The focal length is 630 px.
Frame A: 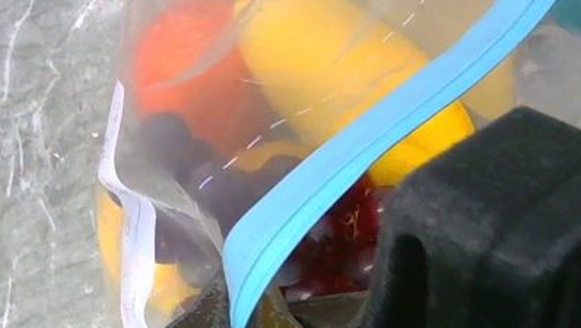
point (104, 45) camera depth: 355 mm
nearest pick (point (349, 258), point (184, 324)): Point (184, 324)
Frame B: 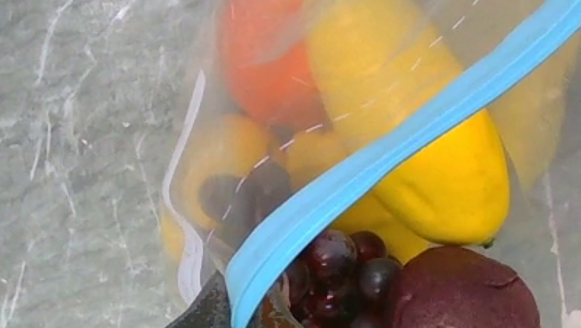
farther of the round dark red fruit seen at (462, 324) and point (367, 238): Point (367, 238)
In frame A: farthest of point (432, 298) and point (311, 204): Point (311, 204)
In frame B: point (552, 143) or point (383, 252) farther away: Point (552, 143)
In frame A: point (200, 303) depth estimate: 111 mm
